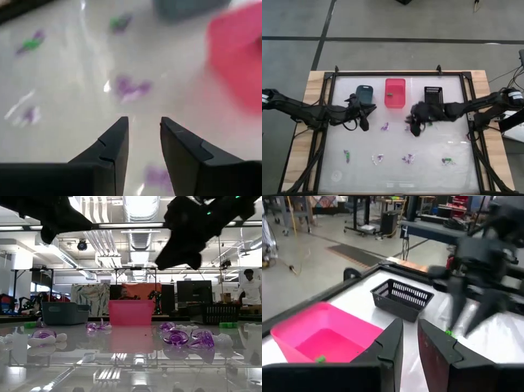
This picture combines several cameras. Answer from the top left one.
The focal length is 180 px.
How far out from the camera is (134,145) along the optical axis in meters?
0.233

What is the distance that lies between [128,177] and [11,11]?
51.5 centimetres

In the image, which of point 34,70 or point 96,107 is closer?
point 96,107

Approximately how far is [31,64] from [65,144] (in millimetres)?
198

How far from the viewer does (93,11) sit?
400 mm

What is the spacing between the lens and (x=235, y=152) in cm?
20.3

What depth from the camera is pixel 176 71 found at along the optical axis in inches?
10.74

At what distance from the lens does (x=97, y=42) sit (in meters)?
0.346

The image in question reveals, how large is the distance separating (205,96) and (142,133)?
0.100 meters

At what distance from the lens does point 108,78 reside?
296 mm

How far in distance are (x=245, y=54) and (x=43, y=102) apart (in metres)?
0.329

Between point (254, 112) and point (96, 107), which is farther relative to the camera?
point (96, 107)

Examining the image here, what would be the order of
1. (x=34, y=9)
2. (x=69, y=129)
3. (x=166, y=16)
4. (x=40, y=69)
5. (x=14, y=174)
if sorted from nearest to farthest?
(x=14, y=174), (x=69, y=129), (x=166, y=16), (x=40, y=69), (x=34, y=9)

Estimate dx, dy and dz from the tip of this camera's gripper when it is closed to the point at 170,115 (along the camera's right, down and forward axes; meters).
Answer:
(0.043, 0.005, 0.132)

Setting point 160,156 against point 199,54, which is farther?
point 199,54

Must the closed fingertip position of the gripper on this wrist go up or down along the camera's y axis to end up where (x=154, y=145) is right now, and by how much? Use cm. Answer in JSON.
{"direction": "down", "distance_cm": 4.2}

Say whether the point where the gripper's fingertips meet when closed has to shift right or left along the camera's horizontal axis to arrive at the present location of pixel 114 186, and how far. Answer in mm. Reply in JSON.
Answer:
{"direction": "left", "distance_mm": 17}

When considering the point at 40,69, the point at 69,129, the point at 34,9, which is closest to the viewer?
the point at 69,129

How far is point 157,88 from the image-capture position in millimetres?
265

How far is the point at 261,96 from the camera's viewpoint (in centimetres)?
22.5

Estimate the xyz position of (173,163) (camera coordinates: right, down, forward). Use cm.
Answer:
(2.0, 3.1, 8.5)

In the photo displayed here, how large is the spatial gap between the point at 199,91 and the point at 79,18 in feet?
1.023

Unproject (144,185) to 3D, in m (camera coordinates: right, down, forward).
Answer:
(0.016, 0.102, 0.208)

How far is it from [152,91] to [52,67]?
7.97 inches

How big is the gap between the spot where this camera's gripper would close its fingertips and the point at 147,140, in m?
0.129

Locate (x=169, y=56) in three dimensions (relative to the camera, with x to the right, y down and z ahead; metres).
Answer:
(0.063, -0.068, 0.290)

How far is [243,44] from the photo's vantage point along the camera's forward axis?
0.266 m
